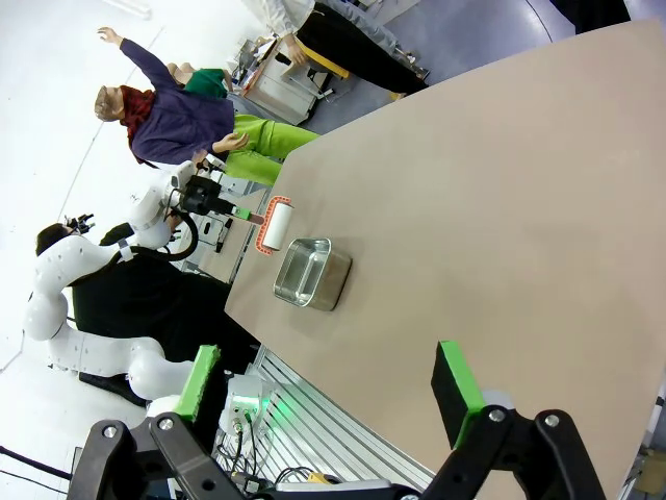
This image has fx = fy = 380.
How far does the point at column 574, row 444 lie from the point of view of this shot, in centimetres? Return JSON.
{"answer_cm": 7.7}
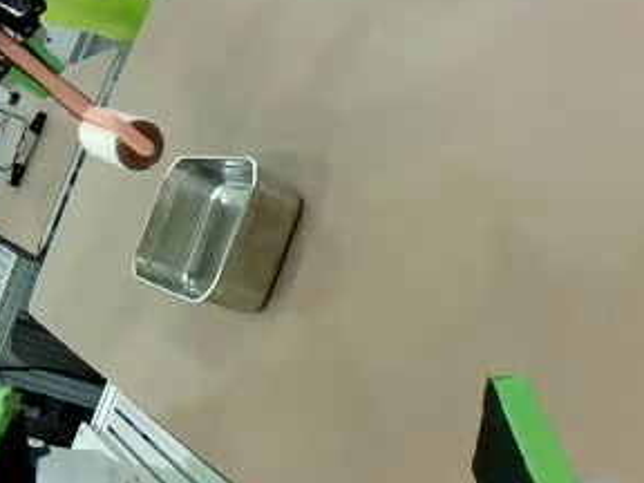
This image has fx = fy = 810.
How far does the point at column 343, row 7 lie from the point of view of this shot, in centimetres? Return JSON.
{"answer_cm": 74.5}
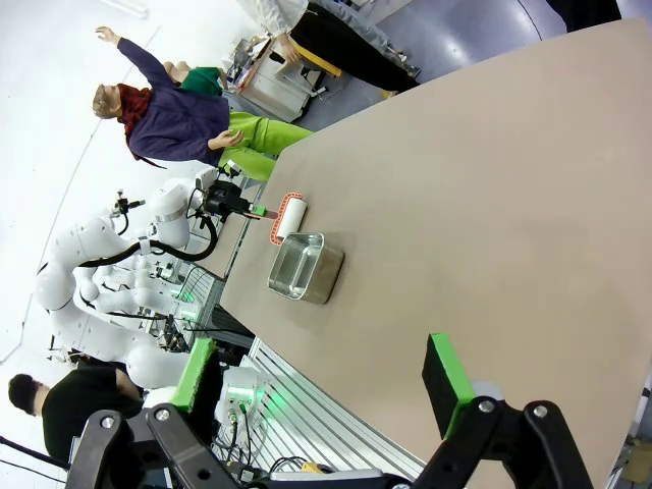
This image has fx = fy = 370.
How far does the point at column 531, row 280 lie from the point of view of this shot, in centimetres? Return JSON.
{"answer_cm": 35.1}
